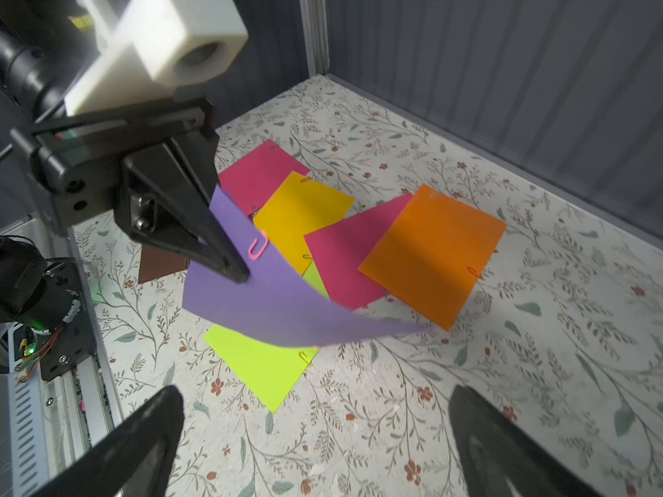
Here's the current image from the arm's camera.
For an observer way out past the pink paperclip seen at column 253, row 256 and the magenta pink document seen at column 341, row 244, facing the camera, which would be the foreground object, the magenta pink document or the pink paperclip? The magenta pink document.
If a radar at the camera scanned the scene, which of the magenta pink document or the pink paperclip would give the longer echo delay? The magenta pink document.
